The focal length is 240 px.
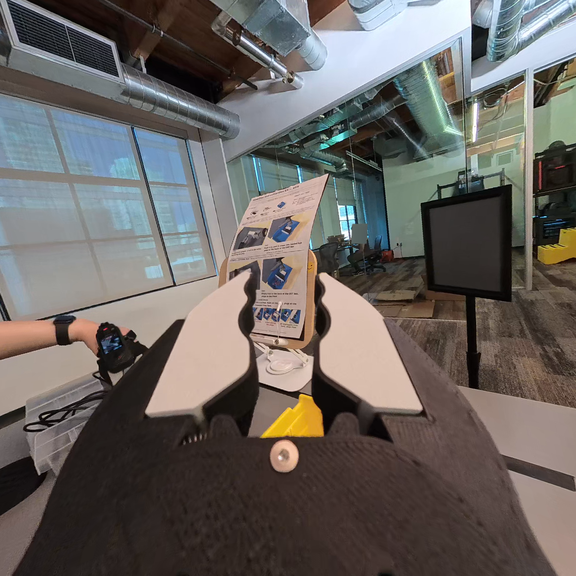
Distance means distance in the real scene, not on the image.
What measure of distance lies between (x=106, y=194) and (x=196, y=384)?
356.5 cm

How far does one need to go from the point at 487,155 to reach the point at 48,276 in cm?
652.7

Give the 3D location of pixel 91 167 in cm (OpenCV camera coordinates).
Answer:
(-216.4, -132.9, 265.9)

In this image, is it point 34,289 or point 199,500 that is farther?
point 34,289

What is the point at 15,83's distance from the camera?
84.52 inches

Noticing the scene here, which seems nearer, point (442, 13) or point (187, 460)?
point (187, 460)

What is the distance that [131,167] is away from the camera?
117.46 inches

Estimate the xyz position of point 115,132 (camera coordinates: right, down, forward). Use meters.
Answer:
(-2.032, -1.833, 2.849)

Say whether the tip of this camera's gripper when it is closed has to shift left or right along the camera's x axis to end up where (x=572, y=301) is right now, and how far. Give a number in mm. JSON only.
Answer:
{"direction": "right", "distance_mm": 2894}

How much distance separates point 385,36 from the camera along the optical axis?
214.7 centimetres

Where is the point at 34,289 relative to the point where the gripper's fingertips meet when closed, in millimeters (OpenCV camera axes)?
(-2387, 22, 2133)

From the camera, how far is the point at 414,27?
2019mm

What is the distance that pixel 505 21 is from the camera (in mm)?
1939

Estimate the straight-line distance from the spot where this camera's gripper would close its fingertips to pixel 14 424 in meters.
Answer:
0.971

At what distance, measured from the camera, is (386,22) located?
6.940ft

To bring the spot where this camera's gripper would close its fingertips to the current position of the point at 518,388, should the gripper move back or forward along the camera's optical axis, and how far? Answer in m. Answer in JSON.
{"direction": "forward", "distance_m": 1.282}

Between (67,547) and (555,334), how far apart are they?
2.869 meters

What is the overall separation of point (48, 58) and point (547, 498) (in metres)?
3.117

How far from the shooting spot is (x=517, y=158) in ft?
11.084

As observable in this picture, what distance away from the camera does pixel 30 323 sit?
1.778ft

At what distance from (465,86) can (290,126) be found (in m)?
1.982

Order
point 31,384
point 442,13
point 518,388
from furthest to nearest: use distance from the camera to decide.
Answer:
point 31,384, point 442,13, point 518,388

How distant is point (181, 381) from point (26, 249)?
3272mm

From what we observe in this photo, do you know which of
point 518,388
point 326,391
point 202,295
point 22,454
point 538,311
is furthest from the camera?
point 202,295

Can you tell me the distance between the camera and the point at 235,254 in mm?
699

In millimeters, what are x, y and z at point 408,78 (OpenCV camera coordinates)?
(1521, -2643, 3052)

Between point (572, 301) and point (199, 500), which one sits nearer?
point (199, 500)
